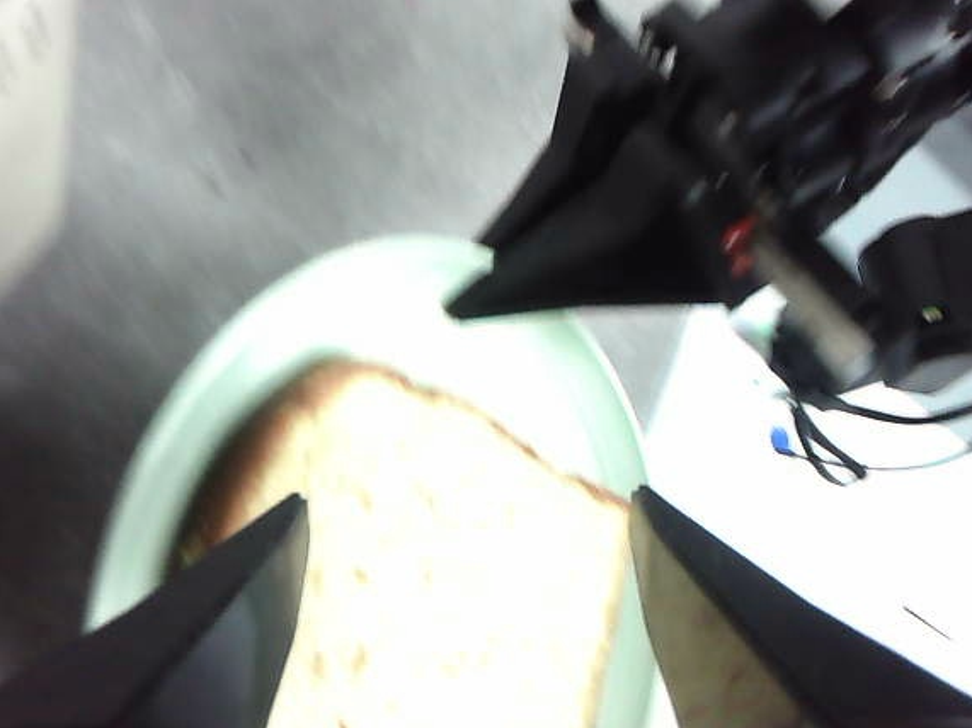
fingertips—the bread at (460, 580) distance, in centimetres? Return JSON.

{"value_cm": 8.4}

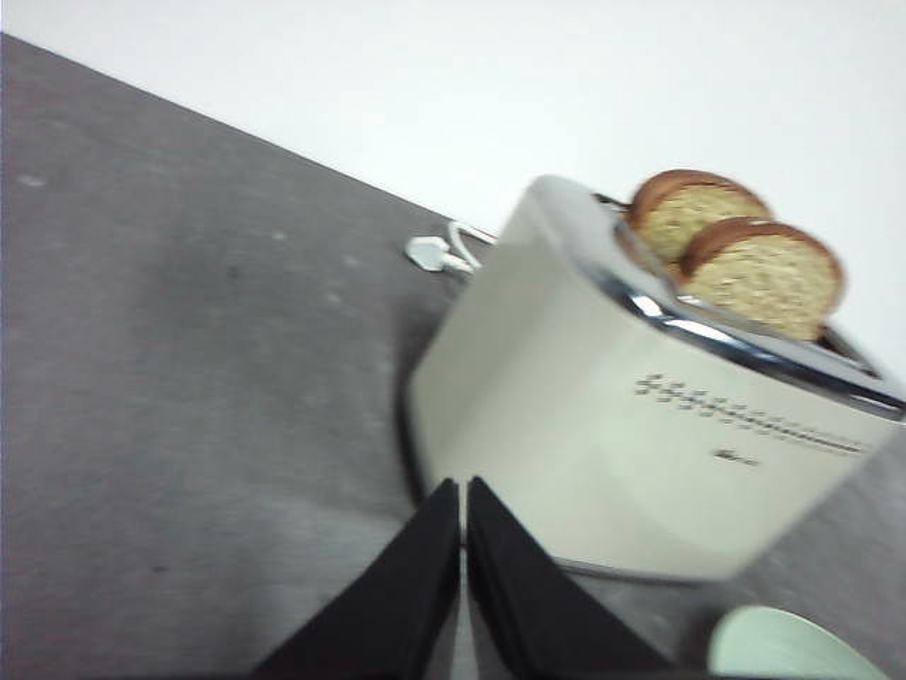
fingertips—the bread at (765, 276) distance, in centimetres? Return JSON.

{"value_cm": 27.2}

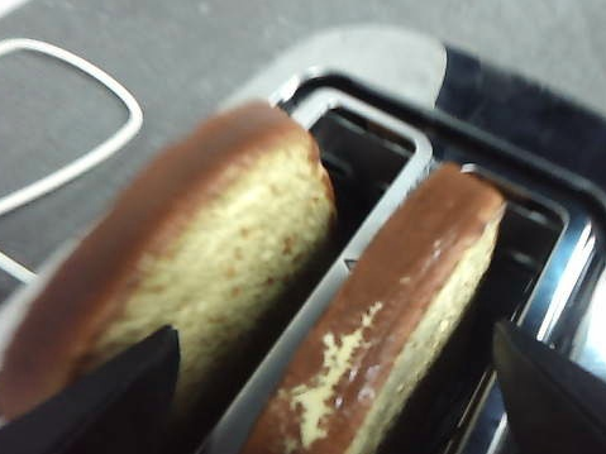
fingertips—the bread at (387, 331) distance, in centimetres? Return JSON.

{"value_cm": 1.2}

